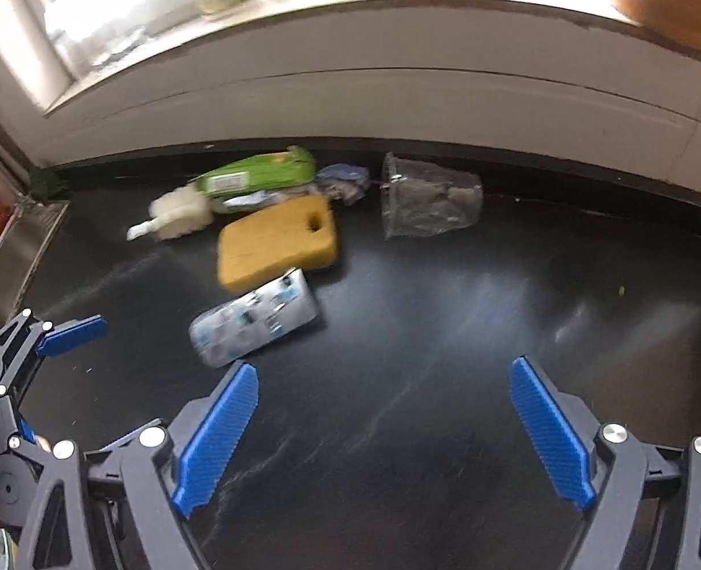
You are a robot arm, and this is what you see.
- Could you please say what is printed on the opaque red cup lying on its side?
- The cup is actually clear, not red.
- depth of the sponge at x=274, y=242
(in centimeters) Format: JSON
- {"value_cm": 28.0}
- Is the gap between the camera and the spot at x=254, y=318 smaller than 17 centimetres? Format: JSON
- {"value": false}
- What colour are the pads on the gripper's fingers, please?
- Blue
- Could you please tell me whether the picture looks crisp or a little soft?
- A little soft and blurry
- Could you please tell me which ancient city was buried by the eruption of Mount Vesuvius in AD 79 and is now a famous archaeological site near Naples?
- The city was Pompeii.
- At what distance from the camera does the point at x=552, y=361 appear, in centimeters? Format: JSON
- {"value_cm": 21.3}
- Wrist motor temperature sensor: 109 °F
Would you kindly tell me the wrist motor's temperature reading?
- 109 °F
